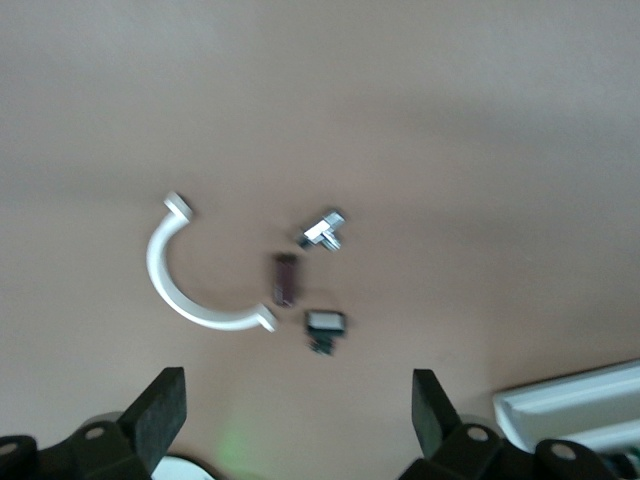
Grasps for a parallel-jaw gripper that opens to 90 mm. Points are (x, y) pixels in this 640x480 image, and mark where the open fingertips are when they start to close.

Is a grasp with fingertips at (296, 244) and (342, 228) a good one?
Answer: No

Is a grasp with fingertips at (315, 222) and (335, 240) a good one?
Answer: No

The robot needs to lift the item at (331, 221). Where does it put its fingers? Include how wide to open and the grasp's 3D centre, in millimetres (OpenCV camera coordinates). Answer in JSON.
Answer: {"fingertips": [[308, 214], [336, 252]], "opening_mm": 60, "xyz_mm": [0, -12, 455]}

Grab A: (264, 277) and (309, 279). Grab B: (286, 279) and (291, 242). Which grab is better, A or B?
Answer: A

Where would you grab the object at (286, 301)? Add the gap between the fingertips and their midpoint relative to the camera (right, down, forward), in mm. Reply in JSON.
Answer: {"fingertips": [[269, 277], [304, 278]], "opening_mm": 43, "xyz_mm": [-44, 41, 477]}

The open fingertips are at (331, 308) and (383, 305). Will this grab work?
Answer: No

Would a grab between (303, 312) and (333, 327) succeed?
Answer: No

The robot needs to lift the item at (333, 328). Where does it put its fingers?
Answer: [[295, 316], [355, 322]]

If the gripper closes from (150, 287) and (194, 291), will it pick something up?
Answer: Yes

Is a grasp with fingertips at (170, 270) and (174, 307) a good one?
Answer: No

